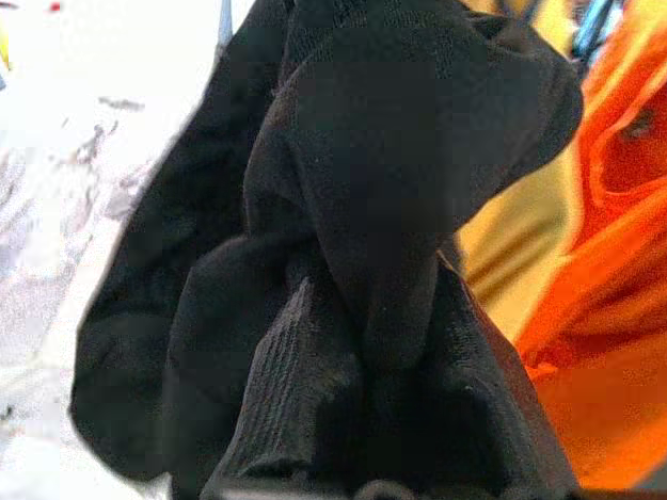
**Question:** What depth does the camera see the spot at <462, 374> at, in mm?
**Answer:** In this image, the depth of the spot at <462, 374> is roughly 59 mm.

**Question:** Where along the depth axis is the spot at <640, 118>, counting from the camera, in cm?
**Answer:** Measured from the camera, the spot at <640, 118> is 38.0 cm away.

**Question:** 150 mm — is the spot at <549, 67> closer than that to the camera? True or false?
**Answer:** true

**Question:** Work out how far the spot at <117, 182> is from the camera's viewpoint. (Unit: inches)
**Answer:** The depth of the spot at <117, 182> is 46.2 in.

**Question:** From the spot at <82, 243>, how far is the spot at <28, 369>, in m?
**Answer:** Measured point to point, the spot at <82, 243> and the spot at <28, 369> are 0.316 m apart.

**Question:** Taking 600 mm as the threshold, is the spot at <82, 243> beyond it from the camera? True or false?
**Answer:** true

